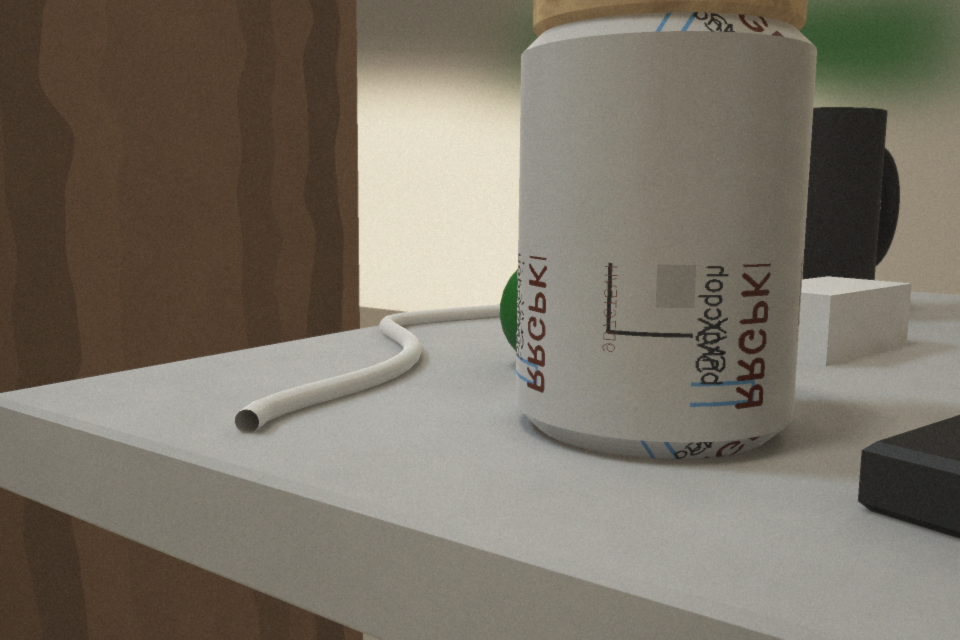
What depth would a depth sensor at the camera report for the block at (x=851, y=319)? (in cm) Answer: 34.1 cm from the camera.
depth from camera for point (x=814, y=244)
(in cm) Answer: About 44.3 cm.
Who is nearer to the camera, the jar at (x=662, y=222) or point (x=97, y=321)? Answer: Looks like the jar at (x=662, y=222).
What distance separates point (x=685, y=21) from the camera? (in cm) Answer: About 19.7 cm.
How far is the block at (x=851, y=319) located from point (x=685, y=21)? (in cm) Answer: Just about 18.7 cm.
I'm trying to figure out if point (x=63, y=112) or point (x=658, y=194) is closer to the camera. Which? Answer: Point (x=658, y=194), by the look of it.
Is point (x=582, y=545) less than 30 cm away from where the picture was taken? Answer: yes
